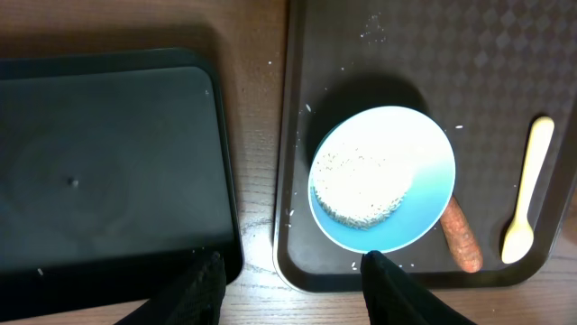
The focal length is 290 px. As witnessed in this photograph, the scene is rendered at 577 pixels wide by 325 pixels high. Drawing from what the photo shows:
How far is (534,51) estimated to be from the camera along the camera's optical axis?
264 millimetres

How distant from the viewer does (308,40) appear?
0.773ft

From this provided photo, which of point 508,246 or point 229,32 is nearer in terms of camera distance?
point 229,32

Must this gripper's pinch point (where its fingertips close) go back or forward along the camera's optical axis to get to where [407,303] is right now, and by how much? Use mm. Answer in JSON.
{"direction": "back", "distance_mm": 34}

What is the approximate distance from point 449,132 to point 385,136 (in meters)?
0.069

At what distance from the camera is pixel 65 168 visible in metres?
0.236

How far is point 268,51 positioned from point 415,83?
0.131 m

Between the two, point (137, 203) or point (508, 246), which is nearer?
point (137, 203)

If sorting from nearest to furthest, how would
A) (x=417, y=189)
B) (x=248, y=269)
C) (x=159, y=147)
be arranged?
(x=159, y=147), (x=417, y=189), (x=248, y=269)

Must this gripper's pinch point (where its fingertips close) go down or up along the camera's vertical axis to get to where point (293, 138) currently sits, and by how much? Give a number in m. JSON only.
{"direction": "up", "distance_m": 0.055}

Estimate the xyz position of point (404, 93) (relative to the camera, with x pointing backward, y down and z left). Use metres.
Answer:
(-0.258, -0.061, -0.100)

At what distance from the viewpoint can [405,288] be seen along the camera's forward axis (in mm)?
68

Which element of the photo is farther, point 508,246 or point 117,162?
point 508,246

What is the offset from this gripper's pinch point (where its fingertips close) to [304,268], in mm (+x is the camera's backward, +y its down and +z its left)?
(-196, 72, -14)

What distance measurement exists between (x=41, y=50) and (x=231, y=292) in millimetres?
257

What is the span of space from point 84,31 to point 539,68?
1.272 feet

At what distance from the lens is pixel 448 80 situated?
0.260 metres

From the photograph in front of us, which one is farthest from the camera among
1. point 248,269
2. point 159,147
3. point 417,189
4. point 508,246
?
point 508,246

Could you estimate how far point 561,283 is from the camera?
1.135 ft

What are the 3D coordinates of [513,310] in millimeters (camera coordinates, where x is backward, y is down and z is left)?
(-347, 176, -266)

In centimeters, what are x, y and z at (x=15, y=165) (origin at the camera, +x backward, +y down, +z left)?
(-23.0, 0.2, 21.9)

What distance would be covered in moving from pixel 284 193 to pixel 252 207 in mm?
32

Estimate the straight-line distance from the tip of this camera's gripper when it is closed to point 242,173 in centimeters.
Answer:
17.1

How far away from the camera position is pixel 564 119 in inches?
11.23

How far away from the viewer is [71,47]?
0.216m

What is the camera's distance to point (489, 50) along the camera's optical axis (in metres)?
0.258

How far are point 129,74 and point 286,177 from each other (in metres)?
0.150
